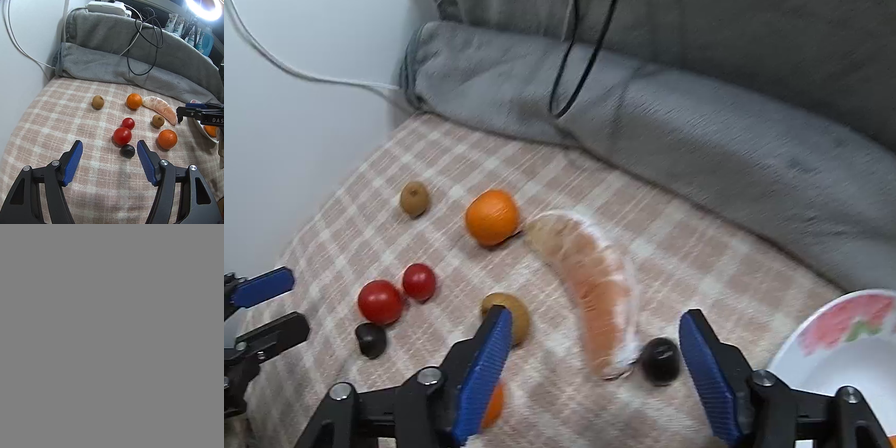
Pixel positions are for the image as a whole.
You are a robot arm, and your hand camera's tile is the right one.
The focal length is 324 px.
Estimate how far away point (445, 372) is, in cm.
7.5
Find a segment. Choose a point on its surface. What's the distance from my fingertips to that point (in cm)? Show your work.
Where the fingertips would meet: at (594, 320), depth ≈ 12.9 cm
Segment: at (595, 288), depth ≈ 16.9 cm
Forward = object depth - fingertip depth = 16.9 - 12.9 = 4.0 cm
Right of the fingertips ≈ 0.1 cm
Down from the fingertips ≈ -0.6 cm
Total distance = sqrt(forward^2 + right^2 + down^2) = sqrt(4.0^2 + 0.1^2 + (-0.6)^2) = 4.0 cm
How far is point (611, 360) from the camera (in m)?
0.150
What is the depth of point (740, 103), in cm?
16.6
